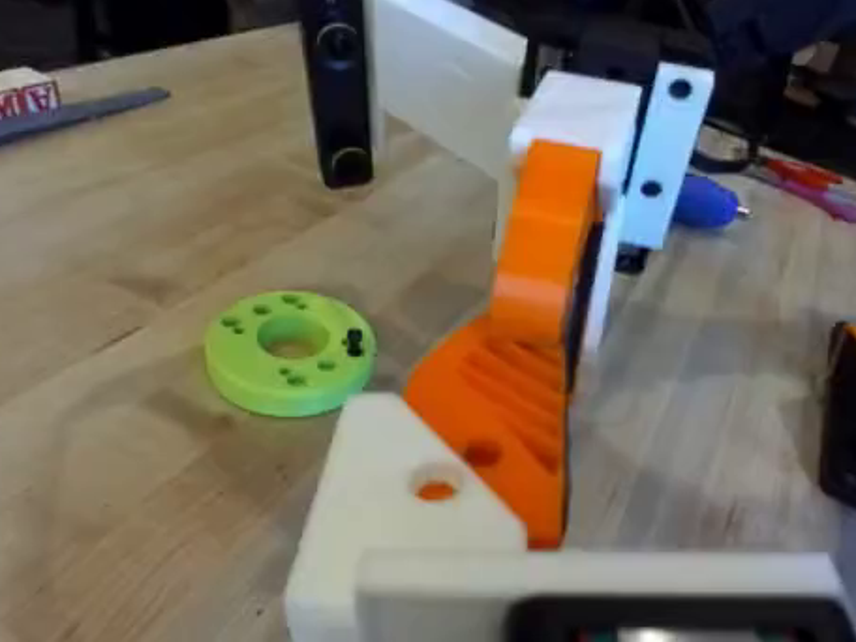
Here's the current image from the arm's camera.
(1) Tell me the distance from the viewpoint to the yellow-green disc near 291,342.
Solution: Roughly 39.9 cm.
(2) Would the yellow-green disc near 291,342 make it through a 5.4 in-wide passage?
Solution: Yes.
